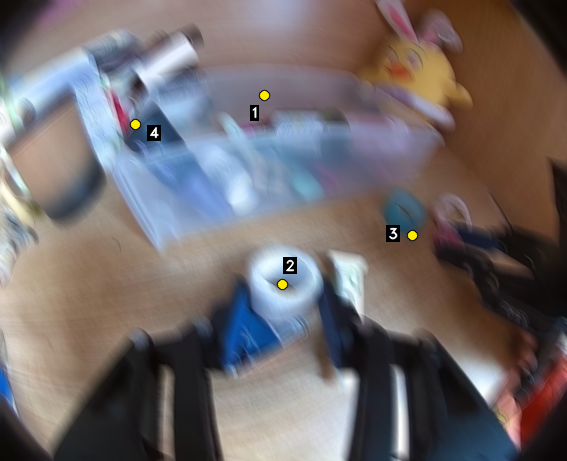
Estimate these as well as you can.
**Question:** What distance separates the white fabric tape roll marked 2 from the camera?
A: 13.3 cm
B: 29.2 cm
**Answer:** A

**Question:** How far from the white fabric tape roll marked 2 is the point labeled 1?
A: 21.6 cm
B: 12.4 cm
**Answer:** A

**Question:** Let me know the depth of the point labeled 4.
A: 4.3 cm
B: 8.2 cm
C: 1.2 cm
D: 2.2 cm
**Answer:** B

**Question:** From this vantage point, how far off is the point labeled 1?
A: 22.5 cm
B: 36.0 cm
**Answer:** A

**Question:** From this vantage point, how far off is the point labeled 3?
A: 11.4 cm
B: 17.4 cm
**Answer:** B

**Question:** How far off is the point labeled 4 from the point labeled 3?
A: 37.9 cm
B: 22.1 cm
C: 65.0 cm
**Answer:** B

